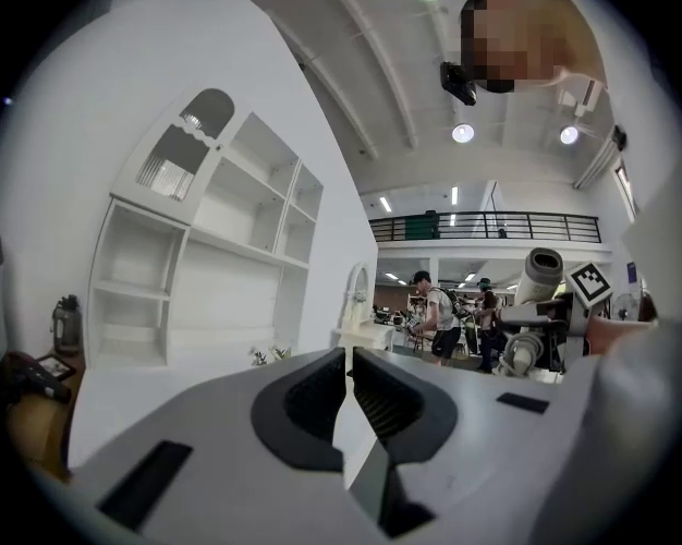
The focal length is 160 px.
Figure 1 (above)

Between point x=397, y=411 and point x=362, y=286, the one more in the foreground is point x=397, y=411.
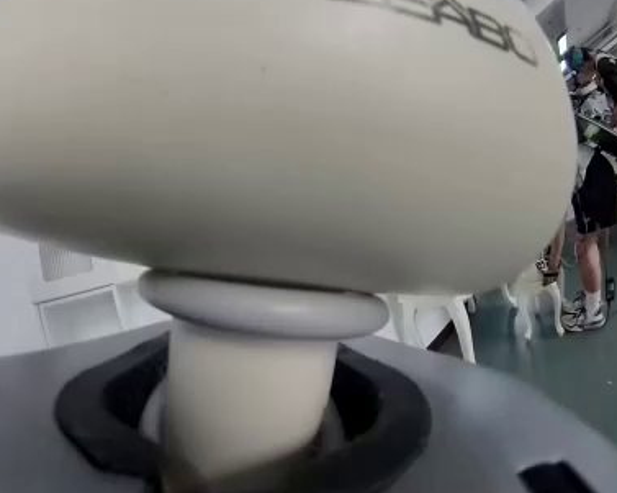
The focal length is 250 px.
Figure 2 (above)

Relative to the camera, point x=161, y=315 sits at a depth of 0.98 metres.
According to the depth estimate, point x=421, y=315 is 1.69 metres from the camera.
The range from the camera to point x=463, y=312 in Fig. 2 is 1.36 metres.
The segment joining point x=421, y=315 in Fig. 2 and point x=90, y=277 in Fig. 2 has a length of 1.84 metres.
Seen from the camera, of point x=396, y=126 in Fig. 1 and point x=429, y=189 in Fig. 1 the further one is point x=429, y=189 in Fig. 1.
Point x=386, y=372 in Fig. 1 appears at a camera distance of 0.07 metres.
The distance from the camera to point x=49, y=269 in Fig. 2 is 0.55 metres.
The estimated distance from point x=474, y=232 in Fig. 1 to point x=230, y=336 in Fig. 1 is 5.15 metres.
